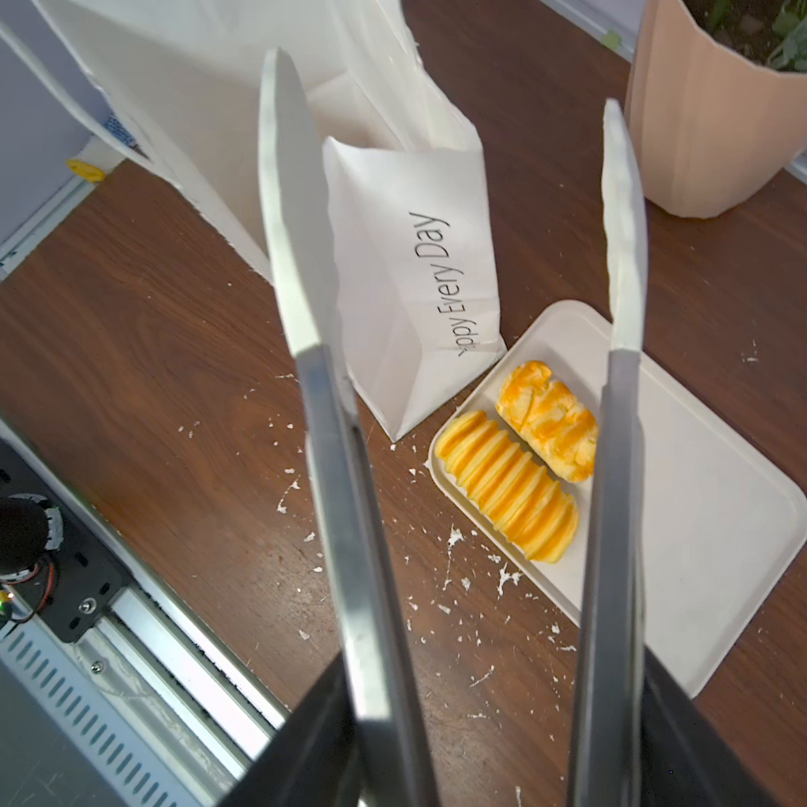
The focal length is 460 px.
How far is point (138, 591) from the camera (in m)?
0.431
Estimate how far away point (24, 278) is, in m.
0.505
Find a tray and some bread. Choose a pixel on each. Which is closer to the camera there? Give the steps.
Tray: at (726, 515), depth ≈ 44.4 cm
Bread: at (508, 484), depth ≈ 38.6 cm
Compare the depths: 38.6 < 44.4
Closer to the camera: bread
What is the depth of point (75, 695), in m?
0.406
